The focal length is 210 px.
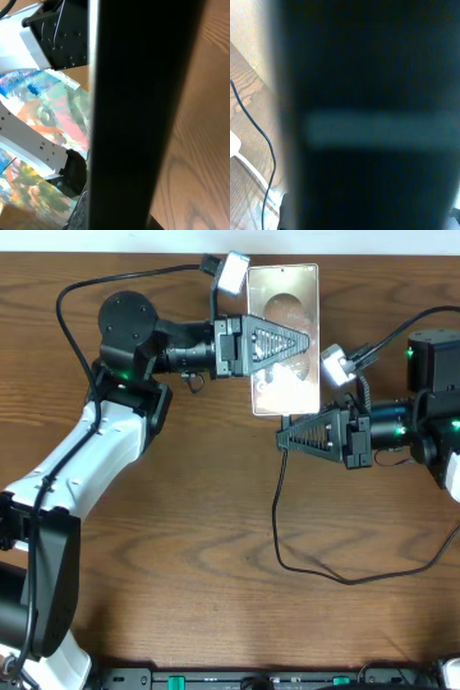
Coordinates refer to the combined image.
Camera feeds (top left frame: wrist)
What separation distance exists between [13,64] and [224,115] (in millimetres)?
353

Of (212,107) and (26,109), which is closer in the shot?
(212,107)

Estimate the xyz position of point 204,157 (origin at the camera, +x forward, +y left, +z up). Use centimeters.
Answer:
(36.5, -15.4, -7.3)

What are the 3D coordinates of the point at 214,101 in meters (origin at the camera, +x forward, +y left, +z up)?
(0.413, -0.193, 0.027)

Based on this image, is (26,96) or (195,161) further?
(26,96)

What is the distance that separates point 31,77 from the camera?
934 millimetres

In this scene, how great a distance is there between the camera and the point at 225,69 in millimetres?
434

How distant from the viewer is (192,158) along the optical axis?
1.264 ft

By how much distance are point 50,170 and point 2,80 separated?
0.712m

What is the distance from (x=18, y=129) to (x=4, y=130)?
0.086 feet

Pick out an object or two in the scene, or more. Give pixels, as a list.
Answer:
- dark blurred bar (143, 115)

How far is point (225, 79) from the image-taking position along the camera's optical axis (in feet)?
1.376

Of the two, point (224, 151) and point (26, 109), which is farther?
point (26, 109)

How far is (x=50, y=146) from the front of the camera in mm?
413

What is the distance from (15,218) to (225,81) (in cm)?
177.7

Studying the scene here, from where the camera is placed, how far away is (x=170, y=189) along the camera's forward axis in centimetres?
38.7

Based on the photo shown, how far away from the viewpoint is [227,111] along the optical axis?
14.88 inches

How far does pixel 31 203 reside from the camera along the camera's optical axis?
149.4cm
